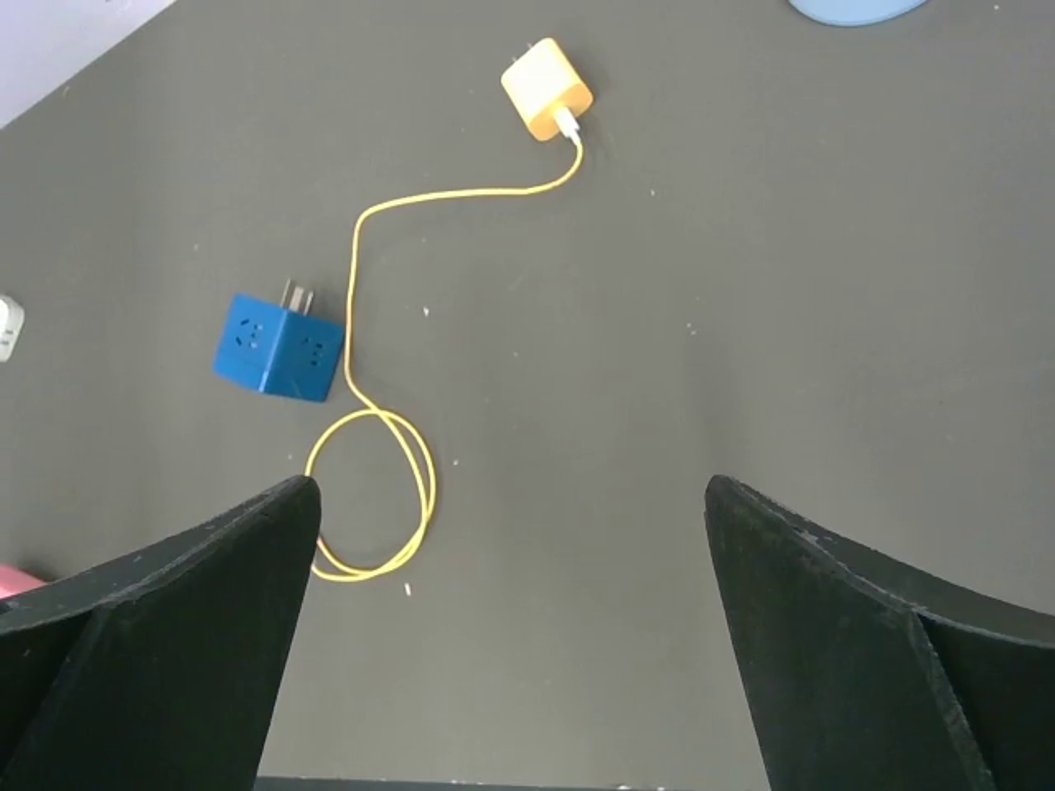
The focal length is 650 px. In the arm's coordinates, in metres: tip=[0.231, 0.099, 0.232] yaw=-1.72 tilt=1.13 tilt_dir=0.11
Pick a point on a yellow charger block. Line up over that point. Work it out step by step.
Yellow charger block: pixel (544, 83)
Spot straight below the gripper: (713, 508)
Error right in the picture: about -0.081 m
Error up in the picture: about 0.254 m
Picture right, in the arm's axes = (cos(yaw), sin(yaw)) = (cos(-1.72), sin(-1.72)) = (-0.149, -0.989)
Picture up, in the arm's axes = (-sin(yaw), cos(yaw)) = (0.989, -0.149)
Move = error right * picture right + error up * picture up = -0.081 * (-0.149, -0.989) + 0.254 * (0.989, -0.149) = (0.263, 0.042) m
Goal = tip + move = (0.231, 0.099) + (0.263, 0.042) = (0.494, 0.141) m
Length of the move = sqrt(0.263^2 + 0.042^2) = 0.266 m
Lined up before moving (within 0.02 m)? 0.266 >= 0.02, so no
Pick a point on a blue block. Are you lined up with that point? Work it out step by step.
Blue block: pixel (276, 350)
Spot straight below the gripper: (713, 508)
Error right in the picture: about -0.264 m
Error up in the picture: about 0.102 m
Picture right, in the arm's axes = (cos(yaw), sin(yaw)) = (cos(-1.72), sin(-1.72)) = (-0.149, -0.989)
Picture up, in the arm's axes = (-sin(yaw), cos(yaw)) = (0.989, -0.149)
Move = error right * picture right + error up * picture up = -0.264 * (-0.149, -0.989) + 0.102 * (0.989, -0.149) = (0.140, 0.246) m
Goal = tip + move = (0.231, 0.099) + (0.140, 0.246) = (0.371, 0.345) m
Length of the move = sqrt(0.140^2 + 0.246^2) = 0.283 m
Lined up (within 0.02 m)? 0.283 >= 0.02, so no
